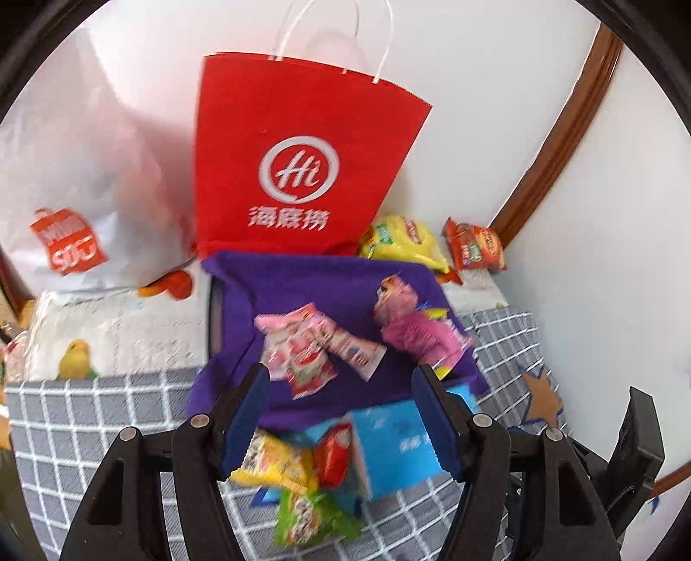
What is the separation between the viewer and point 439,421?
80 mm

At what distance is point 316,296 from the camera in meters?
0.354

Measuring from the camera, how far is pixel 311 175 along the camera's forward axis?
0.865ft

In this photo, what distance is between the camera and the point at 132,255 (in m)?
0.223

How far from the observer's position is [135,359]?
0.223 metres

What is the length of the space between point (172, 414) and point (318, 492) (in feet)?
0.518

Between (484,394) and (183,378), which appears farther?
(484,394)

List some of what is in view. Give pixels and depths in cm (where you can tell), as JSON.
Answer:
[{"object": "crumpled pink packet", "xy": [415, 328], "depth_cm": 32.0}, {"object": "purple cloth", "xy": [311, 285], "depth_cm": 36.1}, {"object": "red paper bag", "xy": [302, 151], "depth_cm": 23.7}, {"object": "white plastic bag", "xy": [87, 173]}]

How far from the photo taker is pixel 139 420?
186mm

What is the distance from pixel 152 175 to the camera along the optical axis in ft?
0.695

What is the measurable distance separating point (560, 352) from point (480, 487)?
2.215 ft

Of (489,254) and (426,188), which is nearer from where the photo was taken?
(426,188)

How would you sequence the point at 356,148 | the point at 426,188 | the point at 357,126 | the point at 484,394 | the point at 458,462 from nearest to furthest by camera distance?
1. the point at 458,462
2. the point at 357,126
3. the point at 356,148
4. the point at 484,394
5. the point at 426,188

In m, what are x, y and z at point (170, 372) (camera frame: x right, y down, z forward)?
(-0.175, 0.075, 0.226)

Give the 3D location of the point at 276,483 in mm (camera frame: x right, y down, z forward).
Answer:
(-52, 149, 173)

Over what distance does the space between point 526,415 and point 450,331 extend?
0.801 ft

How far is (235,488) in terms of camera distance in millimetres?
189

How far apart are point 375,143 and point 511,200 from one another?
523 millimetres
